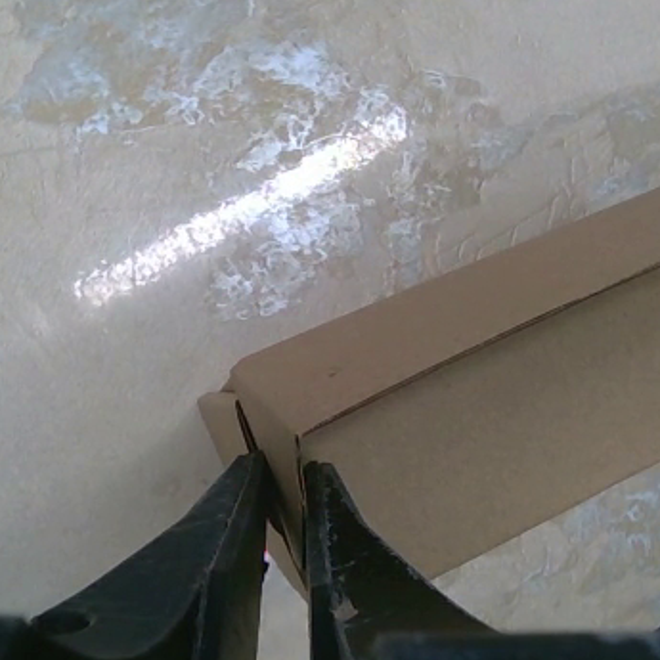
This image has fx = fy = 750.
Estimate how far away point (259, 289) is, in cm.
24.4
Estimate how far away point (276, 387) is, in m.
0.147
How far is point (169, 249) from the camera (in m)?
0.237
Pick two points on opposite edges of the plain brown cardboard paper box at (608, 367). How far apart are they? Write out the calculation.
True span ≈ 6.2 cm
Endpoints: (552, 231), (650, 466)
Span in pixels = √((650 - 552)² + (466 - 231)²) = 255 px
